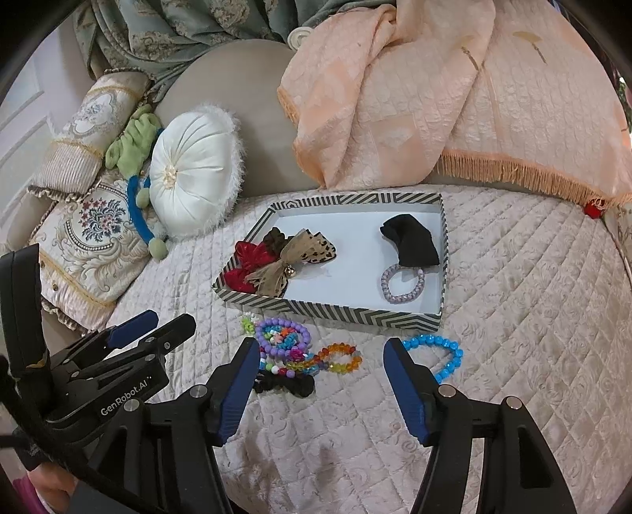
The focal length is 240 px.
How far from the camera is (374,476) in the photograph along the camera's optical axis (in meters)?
0.159

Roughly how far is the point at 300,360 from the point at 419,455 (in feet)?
0.522

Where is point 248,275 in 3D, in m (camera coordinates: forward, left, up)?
(0.351, 0.102, 0.007)

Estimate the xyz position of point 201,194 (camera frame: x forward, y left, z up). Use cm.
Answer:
(52.1, 28.3, 21.0)

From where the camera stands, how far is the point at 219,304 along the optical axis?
386mm

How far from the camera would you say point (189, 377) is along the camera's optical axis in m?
0.296

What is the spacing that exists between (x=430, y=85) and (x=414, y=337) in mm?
406

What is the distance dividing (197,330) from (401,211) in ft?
1.287

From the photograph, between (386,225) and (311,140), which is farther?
(311,140)

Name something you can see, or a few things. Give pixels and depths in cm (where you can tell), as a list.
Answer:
- black pouch (414, 237): 28.5 cm
- blue bracelet (442, 352)
- quilted bed cover (513, 276): 23.8 cm
- lilac hair tie (401, 282)
- leopard-print bow (292, 261): 34.7 cm
- red bow (247, 261): 39.1 cm

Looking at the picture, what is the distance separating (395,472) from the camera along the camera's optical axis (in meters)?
0.156

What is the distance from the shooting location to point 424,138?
0.344 metres

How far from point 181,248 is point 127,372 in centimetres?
59.1

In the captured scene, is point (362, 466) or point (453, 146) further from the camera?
point (453, 146)

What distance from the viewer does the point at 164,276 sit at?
533 millimetres

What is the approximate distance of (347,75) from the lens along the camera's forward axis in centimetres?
33.7

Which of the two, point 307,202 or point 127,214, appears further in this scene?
point 127,214

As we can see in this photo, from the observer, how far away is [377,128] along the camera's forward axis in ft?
1.283
